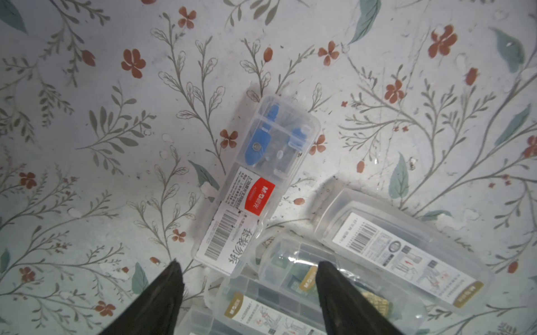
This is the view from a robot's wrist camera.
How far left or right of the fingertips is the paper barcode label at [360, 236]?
right 7.2 centimetres

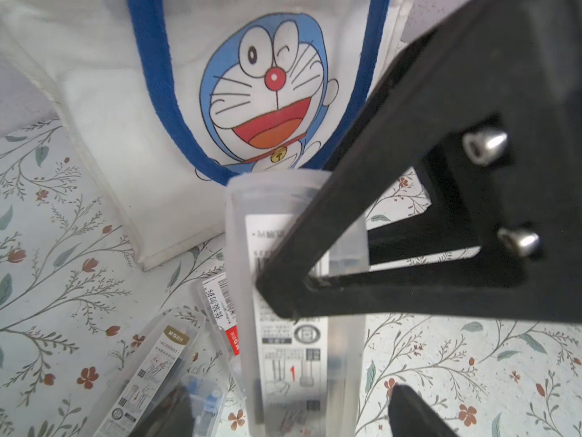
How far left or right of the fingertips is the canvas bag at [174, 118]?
left 6.8 centimetres

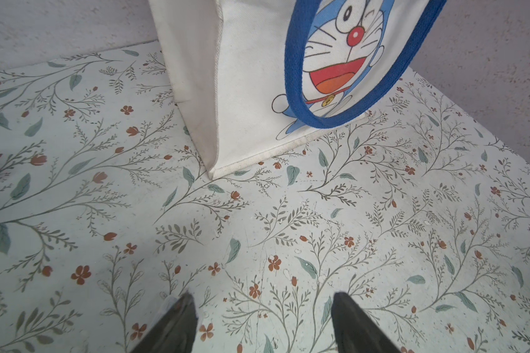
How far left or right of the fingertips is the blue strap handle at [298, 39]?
right 2.0 centimetres

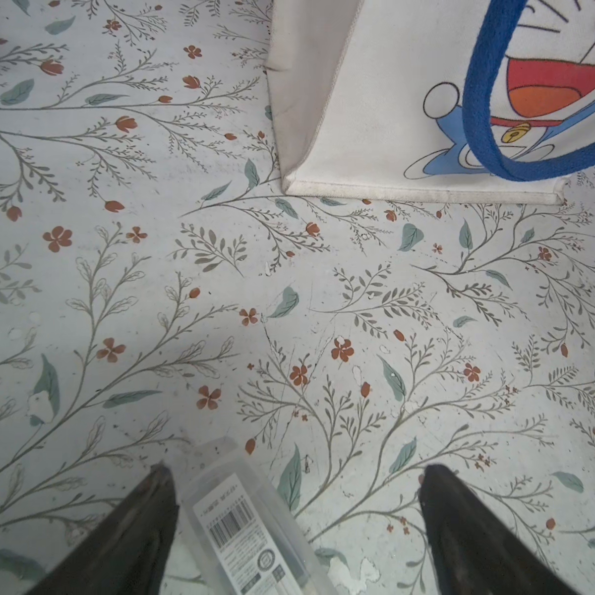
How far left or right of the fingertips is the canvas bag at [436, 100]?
right 8.3 centimetres

